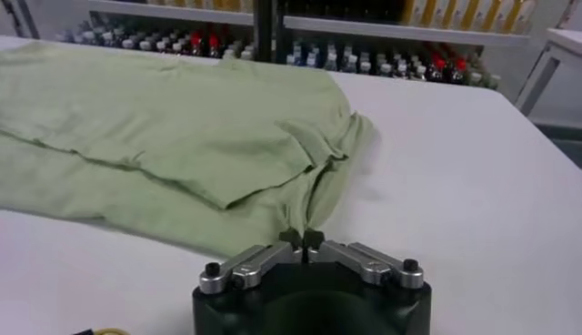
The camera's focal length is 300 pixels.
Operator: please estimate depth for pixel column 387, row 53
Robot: Maybe 132.3 cm.
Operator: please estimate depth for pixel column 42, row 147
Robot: Maybe 29.3 cm.
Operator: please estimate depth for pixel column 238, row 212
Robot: Maybe 25.8 cm.
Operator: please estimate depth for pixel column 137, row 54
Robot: Maybe 51.4 cm.
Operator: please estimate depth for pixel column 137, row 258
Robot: Maybe 20.7 cm.
